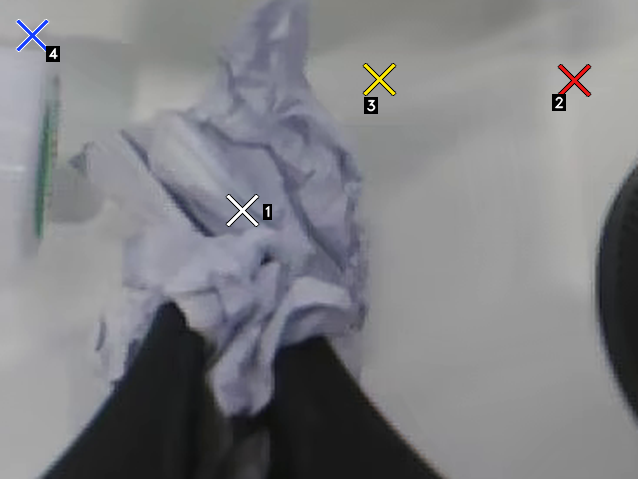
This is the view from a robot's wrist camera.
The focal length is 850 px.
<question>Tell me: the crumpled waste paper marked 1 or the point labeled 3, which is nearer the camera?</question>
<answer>the crumpled waste paper marked 1</answer>
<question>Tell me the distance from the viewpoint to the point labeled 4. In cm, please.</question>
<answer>15.8cm</answer>
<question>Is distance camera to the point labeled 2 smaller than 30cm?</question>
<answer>yes</answer>
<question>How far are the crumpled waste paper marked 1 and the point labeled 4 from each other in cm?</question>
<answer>7.2cm</answer>
